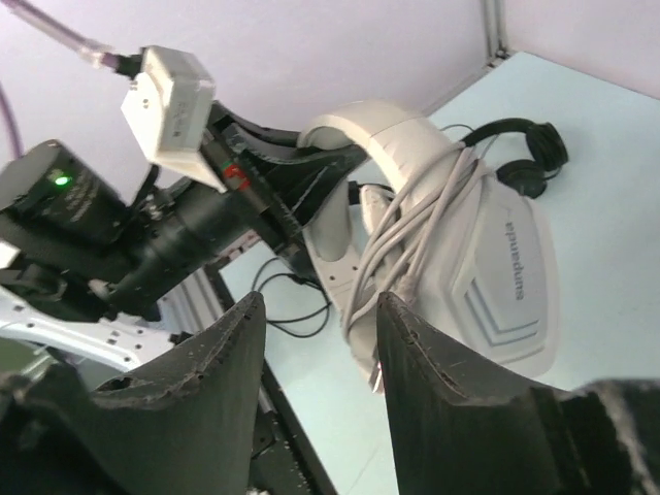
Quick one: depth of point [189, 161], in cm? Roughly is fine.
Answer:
23 centimetres
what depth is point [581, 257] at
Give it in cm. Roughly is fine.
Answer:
57 centimetres
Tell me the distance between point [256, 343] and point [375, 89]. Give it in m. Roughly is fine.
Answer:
0.78 metres
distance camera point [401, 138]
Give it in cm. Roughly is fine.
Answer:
22 centimetres
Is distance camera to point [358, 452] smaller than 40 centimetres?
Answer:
no
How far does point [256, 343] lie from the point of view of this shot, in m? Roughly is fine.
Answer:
0.13 metres
